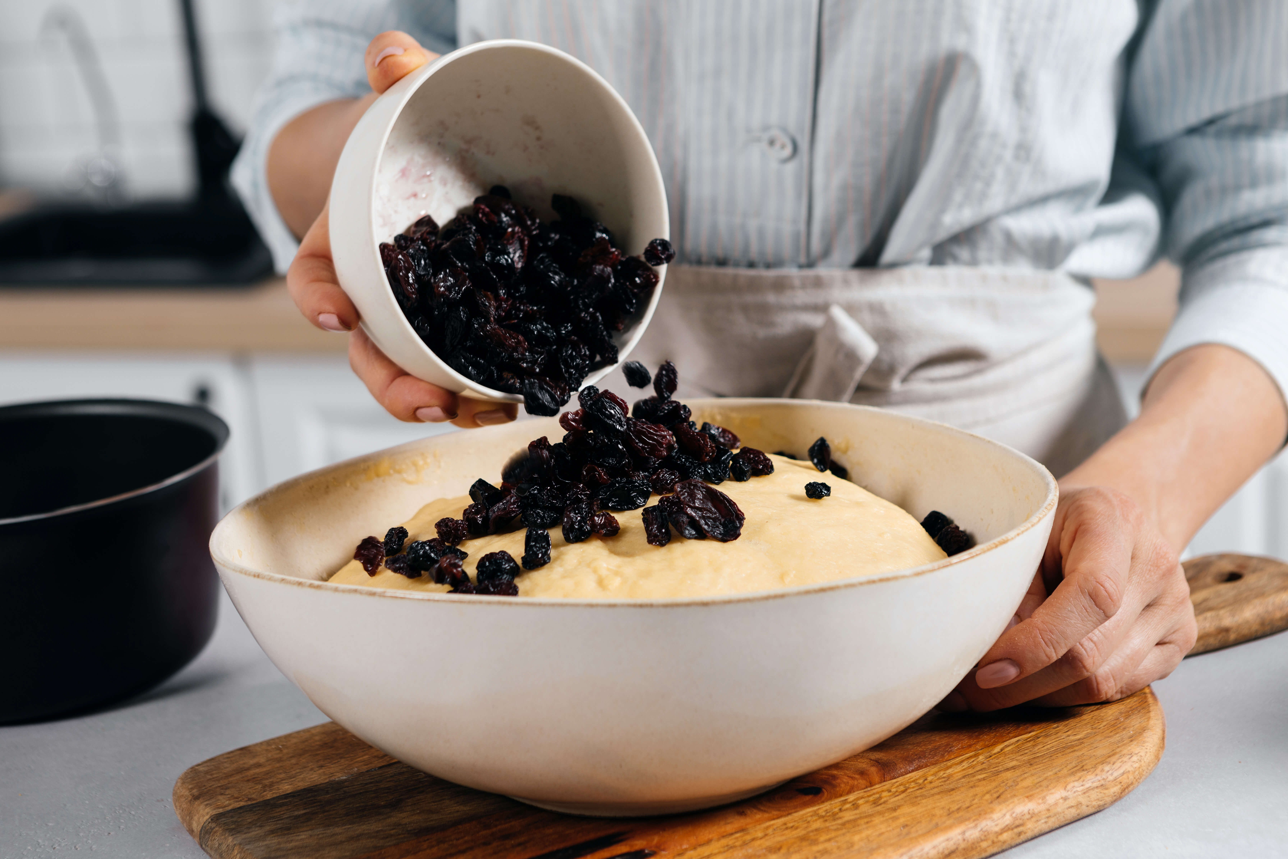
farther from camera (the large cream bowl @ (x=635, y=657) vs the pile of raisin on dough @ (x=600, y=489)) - The pile of raisin on dough.
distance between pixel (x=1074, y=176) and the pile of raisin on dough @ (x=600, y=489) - 348 millimetres.
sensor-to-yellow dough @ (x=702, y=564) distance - 500 millimetres.
